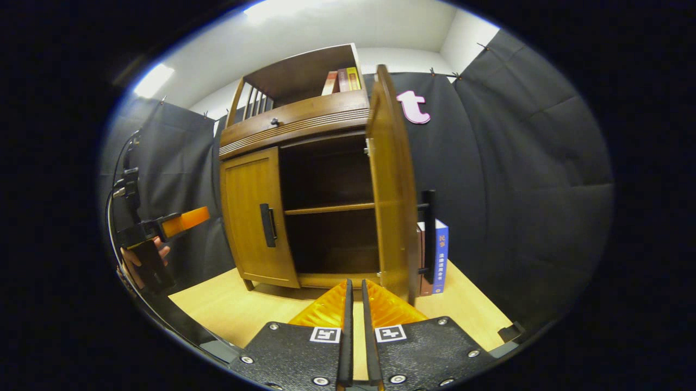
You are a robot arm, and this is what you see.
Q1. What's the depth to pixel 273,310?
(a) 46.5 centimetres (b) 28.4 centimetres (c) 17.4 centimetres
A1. (a)

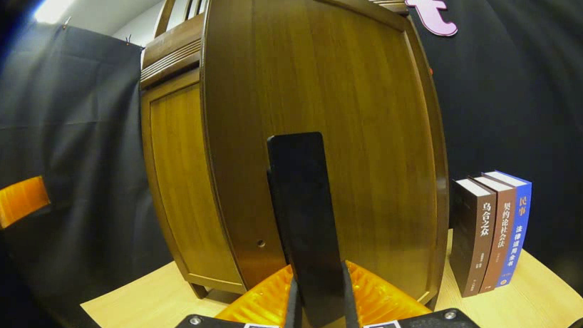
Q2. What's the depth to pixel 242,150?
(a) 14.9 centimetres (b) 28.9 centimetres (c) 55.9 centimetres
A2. (a)

